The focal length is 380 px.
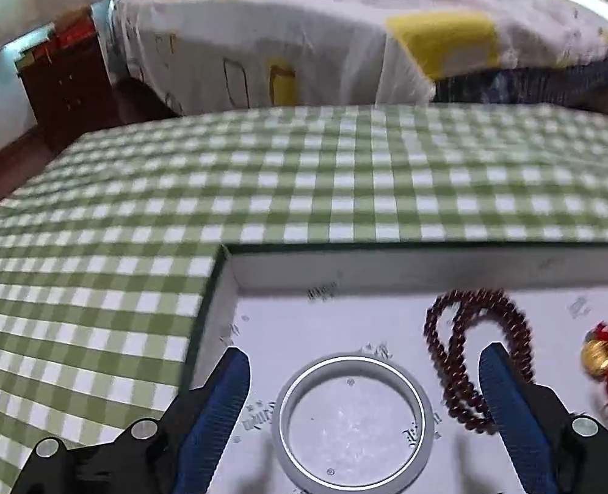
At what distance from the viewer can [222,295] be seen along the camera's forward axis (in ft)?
0.602

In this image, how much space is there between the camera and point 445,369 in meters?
0.156

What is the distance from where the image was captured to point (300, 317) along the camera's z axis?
19.2 centimetres

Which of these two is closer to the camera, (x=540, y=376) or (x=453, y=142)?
(x=540, y=376)

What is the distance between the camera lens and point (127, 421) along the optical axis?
162mm

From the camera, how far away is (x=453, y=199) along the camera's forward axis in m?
0.245

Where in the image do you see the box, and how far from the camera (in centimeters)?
(483, 269), 17.8 centimeters

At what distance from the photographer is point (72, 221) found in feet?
0.930

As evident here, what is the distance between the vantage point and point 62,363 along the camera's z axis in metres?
0.188

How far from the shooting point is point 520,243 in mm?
170

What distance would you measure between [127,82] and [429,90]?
6.794 feet

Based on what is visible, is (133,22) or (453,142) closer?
(453,142)

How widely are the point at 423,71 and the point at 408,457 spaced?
16.70 inches

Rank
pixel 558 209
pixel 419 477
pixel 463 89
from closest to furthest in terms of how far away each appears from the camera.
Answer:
pixel 419 477 < pixel 558 209 < pixel 463 89

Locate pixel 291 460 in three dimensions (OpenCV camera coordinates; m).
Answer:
(-0.008, 0.090, 0.141)

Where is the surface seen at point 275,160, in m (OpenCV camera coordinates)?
(-0.024, -0.070, 0.301)

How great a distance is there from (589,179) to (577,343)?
16.1 centimetres

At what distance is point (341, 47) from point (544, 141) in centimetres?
28.0
